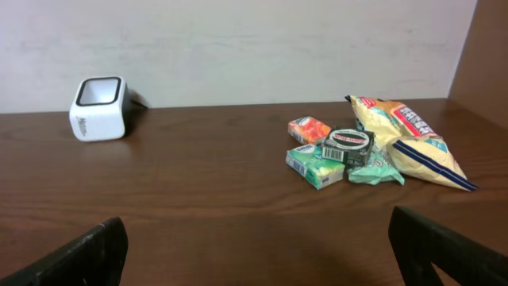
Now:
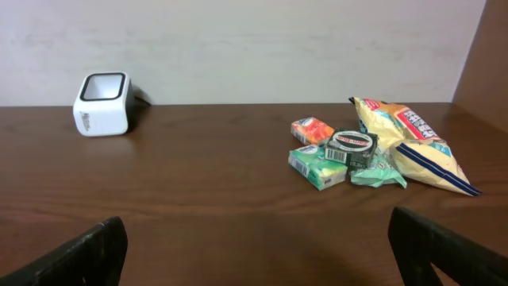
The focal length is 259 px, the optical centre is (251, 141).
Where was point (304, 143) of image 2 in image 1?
[301, 142]
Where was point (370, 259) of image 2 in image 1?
[369, 256]
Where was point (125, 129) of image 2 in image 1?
[122, 134]
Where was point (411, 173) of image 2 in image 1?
[408, 170]
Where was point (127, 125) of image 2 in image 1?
[124, 130]
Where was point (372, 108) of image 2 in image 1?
[368, 106]
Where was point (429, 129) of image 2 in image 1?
[425, 125]
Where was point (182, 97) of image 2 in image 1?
[178, 99]
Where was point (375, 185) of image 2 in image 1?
[373, 183]
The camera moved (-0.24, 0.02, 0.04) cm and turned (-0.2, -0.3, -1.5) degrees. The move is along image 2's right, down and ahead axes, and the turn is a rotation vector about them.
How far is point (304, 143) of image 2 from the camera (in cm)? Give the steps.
Same point in image 1: (301, 142)
Lens distortion: small
Corrected for the turn = (301, 142) rotated by (0.2, 0.3, 1.5) degrees = (302, 142)
Parallax in x = 302 − 304 = -2 px, too small to triangulate
Depth by eye ≈ 45.5 cm
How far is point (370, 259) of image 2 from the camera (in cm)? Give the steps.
Same point in image 1: (369, 256)
Lens distortion: small
Corrected for the turn = (369, 256) rotated by (0.2, 0.3, 1.5) degrees = (367, 258)
Parallax in x = 367 − 370 = -3 px, too small to triangulate
Depth by eye ≈ 27.1 cm
